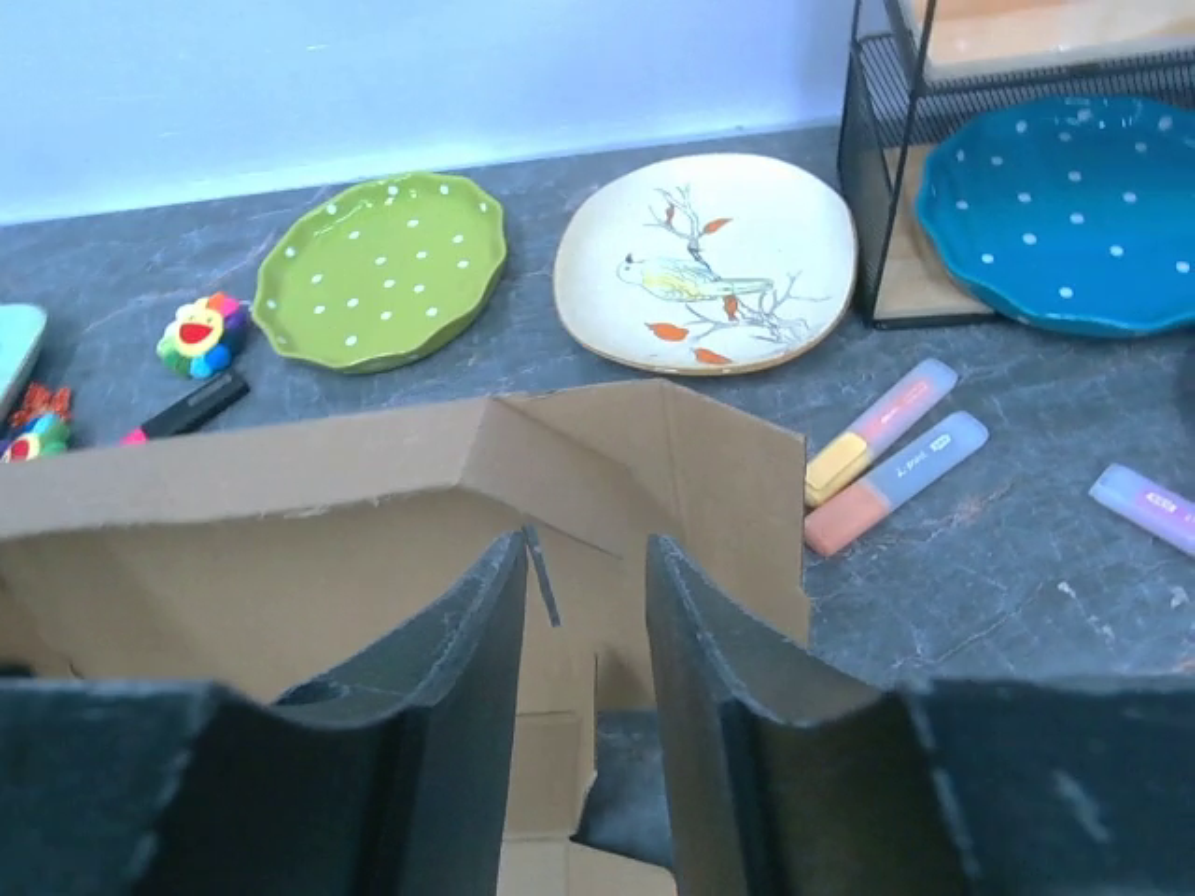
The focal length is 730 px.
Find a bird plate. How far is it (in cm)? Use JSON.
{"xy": [706, 266], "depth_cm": 49.1}
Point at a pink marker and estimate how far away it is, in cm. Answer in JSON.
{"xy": [1123, 490], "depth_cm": 36.0}
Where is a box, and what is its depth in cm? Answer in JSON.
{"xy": [243, 559], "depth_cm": 31.8}
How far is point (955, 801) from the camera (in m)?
0.03
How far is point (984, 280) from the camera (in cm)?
41.9
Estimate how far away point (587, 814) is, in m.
0.34
